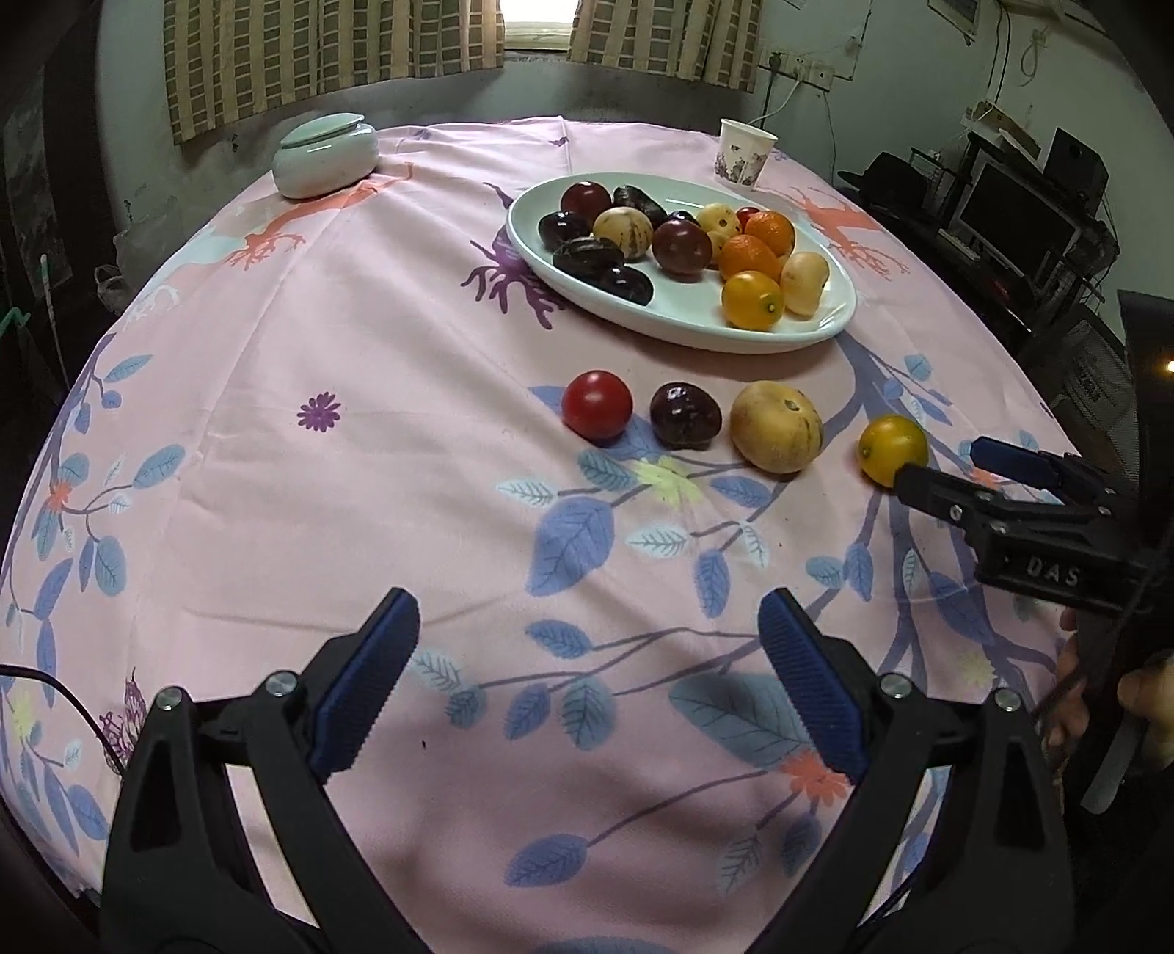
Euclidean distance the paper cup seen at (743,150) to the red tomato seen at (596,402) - 45 centimeters
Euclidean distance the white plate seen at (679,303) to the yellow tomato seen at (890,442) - 15 centimeters
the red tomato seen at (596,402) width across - 3 centimeters
